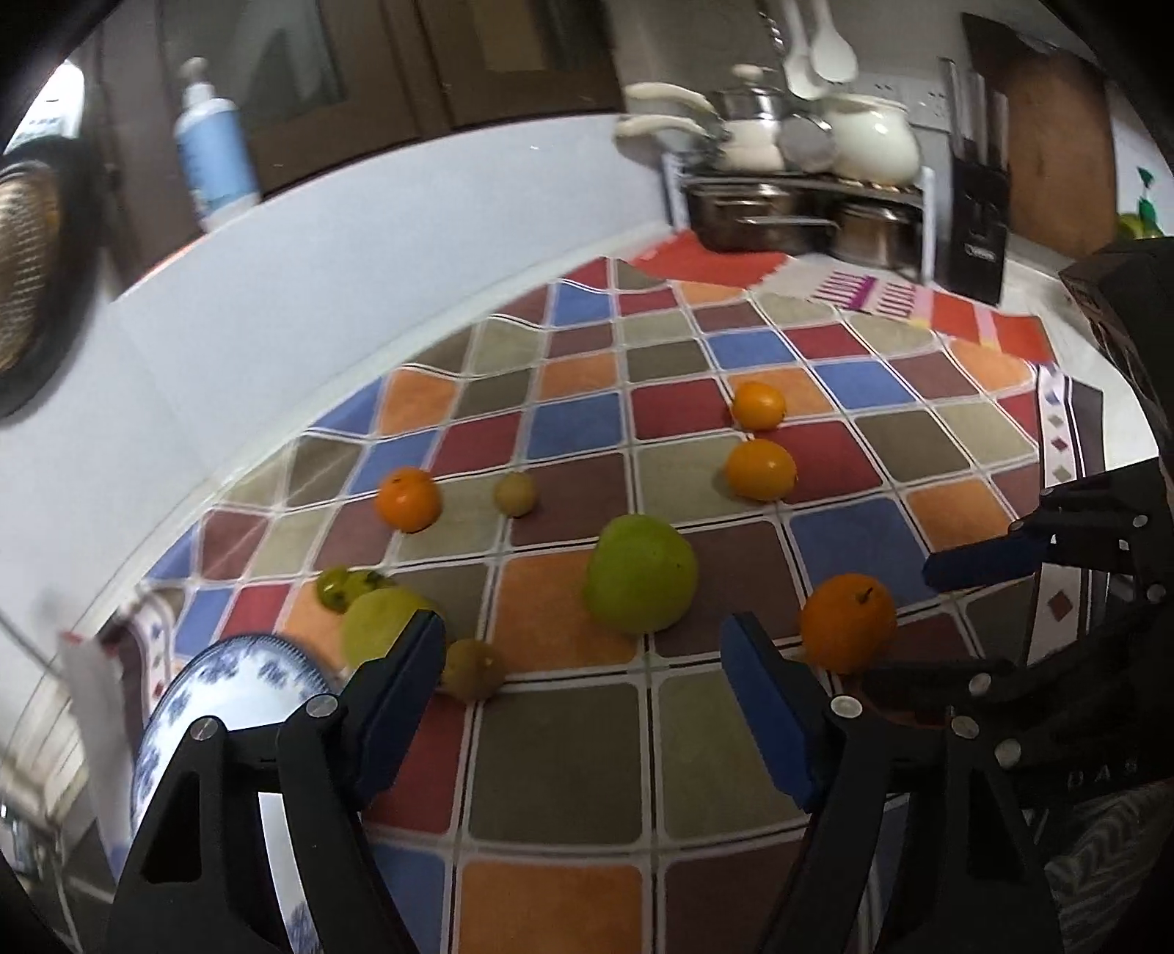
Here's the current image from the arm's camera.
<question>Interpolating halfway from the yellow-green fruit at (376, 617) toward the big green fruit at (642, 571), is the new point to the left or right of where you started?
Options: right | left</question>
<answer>right</answer>
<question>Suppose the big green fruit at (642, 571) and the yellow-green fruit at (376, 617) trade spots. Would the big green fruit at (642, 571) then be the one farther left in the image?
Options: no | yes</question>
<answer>yes</answer>
